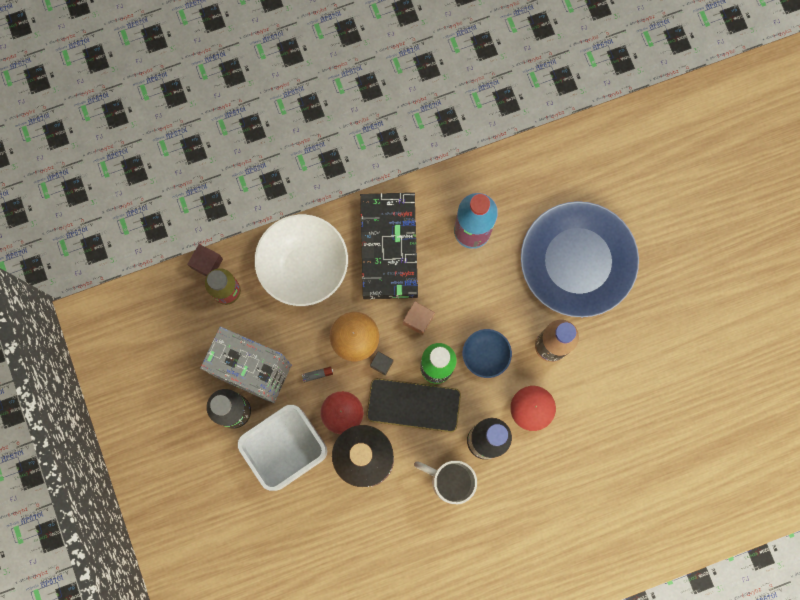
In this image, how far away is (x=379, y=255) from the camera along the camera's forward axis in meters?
1.846

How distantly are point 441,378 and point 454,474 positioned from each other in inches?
6.77

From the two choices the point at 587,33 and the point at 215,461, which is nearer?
the point at 215,461

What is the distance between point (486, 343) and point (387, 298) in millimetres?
180

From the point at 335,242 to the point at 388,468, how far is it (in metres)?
0.436

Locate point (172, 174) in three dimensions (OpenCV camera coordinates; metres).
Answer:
(-0.577, -0.318, 2.852)

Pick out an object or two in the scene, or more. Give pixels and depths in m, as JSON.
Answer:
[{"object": "battery", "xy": [317, 374], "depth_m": 1.839}, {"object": "mug", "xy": [452, 481], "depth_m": 1.821}]

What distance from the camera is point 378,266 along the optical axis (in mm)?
1843

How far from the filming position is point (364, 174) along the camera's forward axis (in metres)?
2.853

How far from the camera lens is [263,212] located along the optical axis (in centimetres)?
283.6

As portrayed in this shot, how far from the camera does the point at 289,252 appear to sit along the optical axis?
6.173ft

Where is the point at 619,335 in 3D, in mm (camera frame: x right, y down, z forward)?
(364, 59, 1864)

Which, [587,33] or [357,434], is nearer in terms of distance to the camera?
[357,434]

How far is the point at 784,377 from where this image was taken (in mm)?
1854

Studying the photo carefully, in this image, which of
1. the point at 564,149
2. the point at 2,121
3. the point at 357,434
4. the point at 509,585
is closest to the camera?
the point at 357,434

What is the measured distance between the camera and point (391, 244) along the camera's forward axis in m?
1.849

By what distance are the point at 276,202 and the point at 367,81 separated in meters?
0.393

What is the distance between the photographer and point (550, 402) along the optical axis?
178.8 centimetres
